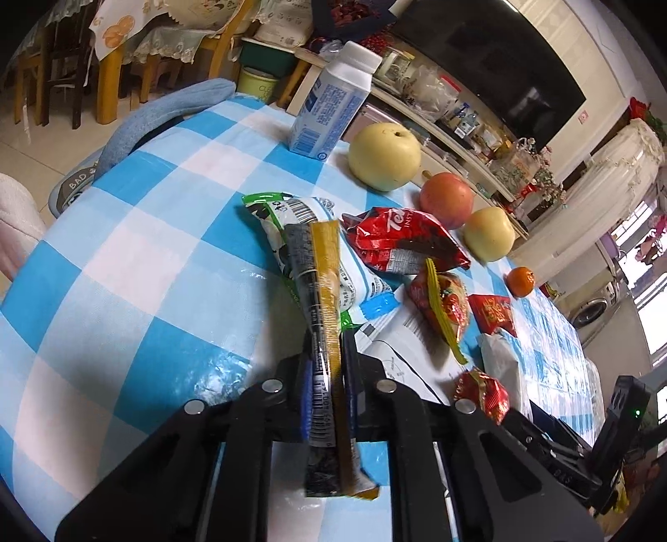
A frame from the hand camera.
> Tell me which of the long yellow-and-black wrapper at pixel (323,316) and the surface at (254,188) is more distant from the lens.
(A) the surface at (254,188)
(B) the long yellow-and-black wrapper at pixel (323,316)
A
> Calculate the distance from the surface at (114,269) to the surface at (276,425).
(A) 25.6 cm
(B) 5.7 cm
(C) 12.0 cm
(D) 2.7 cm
C
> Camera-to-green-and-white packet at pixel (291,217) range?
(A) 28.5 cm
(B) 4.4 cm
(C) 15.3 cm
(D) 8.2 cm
C
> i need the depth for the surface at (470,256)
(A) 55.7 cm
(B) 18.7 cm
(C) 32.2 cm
C
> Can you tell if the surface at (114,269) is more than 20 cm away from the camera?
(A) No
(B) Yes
A
